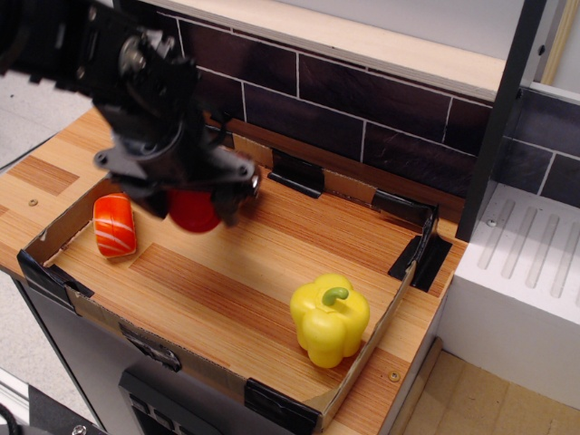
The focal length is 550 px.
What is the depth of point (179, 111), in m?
0.28
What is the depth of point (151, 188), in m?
0.37
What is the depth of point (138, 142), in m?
0.29
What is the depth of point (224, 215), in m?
0.37
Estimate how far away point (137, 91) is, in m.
0.24
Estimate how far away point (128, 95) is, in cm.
26.4
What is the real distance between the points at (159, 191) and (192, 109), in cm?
8.2
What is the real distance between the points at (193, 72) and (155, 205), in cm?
12.4
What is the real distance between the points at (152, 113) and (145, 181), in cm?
9.5
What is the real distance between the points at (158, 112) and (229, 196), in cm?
9.3
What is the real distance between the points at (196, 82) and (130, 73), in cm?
6.3
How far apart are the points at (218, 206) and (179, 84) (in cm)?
10.0
